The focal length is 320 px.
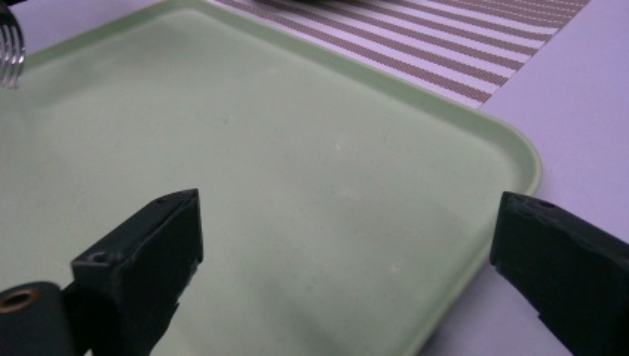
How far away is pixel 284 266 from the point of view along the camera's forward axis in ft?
0.467

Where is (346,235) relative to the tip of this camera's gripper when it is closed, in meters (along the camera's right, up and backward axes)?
(0.006, -0.020, -0.037)

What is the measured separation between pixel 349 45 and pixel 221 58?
10.6 centimetres

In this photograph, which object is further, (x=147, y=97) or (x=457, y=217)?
(x=147, y=97)

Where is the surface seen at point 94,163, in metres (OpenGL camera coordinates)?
(-0.138, 0.009, -0.202)

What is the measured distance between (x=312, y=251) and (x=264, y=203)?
0.123ft

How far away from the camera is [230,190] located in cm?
17.5

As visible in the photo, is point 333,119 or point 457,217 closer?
point 457,217

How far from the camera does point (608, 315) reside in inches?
2.31

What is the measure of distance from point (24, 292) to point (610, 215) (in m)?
0.204

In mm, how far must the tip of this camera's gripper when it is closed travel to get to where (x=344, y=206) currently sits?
48

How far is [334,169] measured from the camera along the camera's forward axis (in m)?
0.175

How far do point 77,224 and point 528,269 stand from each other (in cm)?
20.1

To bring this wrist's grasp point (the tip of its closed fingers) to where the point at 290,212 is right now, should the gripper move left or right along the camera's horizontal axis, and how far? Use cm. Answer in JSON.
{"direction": "left", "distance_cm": 2.1}

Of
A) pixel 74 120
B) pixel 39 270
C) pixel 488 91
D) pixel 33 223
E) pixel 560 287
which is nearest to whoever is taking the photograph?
pixel 560 287

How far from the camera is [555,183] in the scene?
15.9cm

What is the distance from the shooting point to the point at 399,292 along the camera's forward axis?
0.129 m

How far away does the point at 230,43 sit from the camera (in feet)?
0.930

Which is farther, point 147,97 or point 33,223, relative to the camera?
point 147,97

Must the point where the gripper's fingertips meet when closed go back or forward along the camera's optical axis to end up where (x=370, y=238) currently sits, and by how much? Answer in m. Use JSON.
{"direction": "forward", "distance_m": 0.034}

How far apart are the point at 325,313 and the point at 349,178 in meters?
0.070

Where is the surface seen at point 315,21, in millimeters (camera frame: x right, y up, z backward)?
(1, 144, -297)

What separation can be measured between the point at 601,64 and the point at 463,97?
3.89 inches

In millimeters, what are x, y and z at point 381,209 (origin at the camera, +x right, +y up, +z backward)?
(33, -16, -156)

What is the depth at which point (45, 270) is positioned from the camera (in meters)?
0.155

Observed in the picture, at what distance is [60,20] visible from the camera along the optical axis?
37.1 cm

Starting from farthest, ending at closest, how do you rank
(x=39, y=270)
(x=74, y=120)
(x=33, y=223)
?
1. (x=74, y=120)
2. (x=33, y=223)
3. (x=39, y=270)
